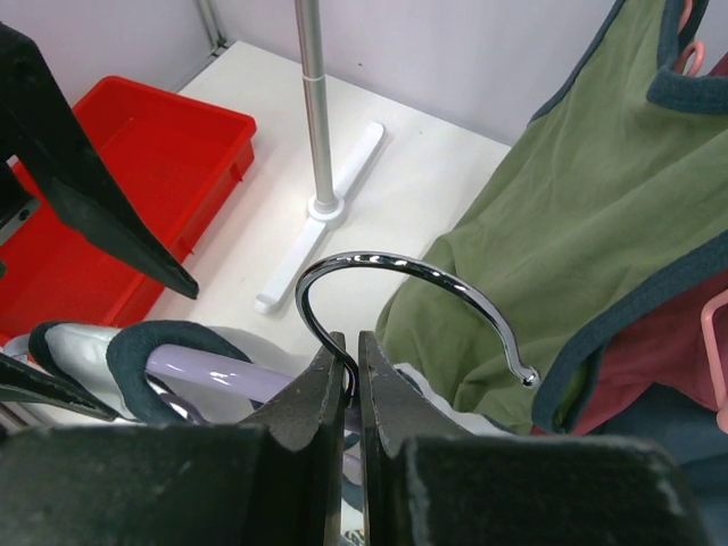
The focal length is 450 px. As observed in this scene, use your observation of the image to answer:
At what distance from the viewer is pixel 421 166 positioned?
726 mm

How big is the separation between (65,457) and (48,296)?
73.0 centimetres

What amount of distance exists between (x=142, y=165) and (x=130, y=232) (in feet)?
2.053

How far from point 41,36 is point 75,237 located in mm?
303

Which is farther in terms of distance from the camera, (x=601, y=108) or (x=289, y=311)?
(x=289, y=311)

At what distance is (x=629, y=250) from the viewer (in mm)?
257

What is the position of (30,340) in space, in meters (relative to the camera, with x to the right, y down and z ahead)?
(-0.140, 0.027, 0.184)

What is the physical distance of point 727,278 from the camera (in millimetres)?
215

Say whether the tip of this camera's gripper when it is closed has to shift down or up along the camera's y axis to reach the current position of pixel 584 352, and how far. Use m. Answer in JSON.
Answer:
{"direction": "down", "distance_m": 0.031}

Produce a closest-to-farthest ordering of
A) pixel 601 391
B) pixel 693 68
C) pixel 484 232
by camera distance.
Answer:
1. pixel 693 68
2. pixel 601 391
3. pixel 484 232

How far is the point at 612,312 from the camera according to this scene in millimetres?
272

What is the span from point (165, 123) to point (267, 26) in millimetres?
275

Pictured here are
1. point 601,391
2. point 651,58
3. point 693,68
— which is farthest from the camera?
point 601,391

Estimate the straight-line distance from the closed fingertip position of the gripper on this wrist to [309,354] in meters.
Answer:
0.445

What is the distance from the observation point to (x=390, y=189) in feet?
2.316

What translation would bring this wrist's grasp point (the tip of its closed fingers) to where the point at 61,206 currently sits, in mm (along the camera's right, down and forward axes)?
(-129, -51, 44)

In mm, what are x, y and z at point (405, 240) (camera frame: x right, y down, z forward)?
(61, -53, 660)

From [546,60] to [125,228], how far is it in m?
0.612

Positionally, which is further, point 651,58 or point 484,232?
point 484,232

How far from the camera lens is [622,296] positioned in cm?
26.6

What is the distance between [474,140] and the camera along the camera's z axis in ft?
2.460

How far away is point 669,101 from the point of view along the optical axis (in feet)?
0.772

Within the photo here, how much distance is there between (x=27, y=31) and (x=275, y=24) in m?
0.388

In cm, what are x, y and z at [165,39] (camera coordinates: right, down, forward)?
(-37.7, -45.1, 83.7)

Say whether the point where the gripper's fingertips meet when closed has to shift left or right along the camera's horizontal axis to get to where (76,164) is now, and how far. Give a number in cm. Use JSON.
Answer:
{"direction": "left", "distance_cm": 11.0}

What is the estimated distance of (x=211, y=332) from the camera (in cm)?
18.8

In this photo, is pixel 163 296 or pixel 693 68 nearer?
pixel 693 68
